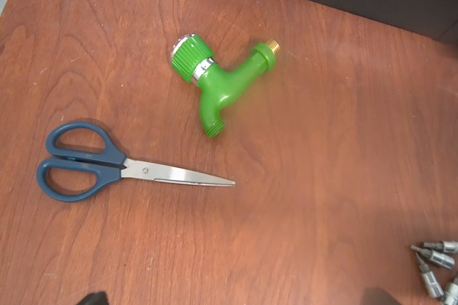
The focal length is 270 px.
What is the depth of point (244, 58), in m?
0.280
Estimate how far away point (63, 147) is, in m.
0.244
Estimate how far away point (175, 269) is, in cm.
22.2
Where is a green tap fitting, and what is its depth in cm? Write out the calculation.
Location: (221, 82)
Edges: (180, 39), (245, 91)
Span in pixels = sqrt((245 - 180)^2 + (91 - 39)^2) = 83 px
Real span ≈ 7.1 cm
Distance from the camera = focal length * real span / span in pixels = 270 * 7.1 / 83 = 23.1 cm
